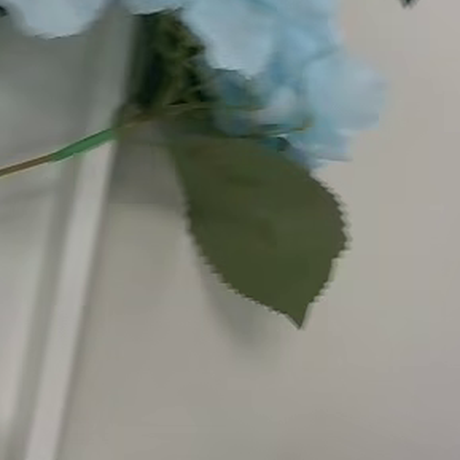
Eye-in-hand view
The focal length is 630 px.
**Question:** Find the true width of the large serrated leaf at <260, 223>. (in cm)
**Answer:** 8.8

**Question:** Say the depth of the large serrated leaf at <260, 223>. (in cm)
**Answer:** 30.9

